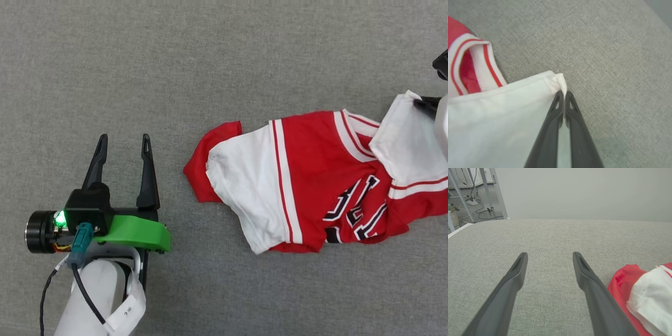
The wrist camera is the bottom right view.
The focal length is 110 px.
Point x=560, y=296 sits 15.5 cm from the camera.
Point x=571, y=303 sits 15.0 cm from the camera.
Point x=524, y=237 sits 25.7 cm from the camera.
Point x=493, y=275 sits 17.6 cm from the camera.
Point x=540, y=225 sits 31.4 cm from the camera.
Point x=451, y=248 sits 23.2 cm from the camera.
